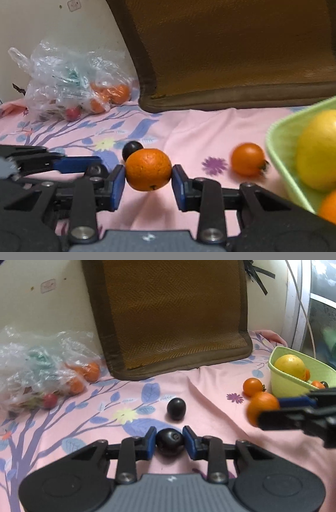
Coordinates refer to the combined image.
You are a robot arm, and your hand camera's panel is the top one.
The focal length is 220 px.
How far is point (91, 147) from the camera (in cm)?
29.6
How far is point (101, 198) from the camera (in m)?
0.091
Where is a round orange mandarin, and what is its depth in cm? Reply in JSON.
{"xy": [148, 169], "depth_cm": 13.0}
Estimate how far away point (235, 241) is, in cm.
5.1
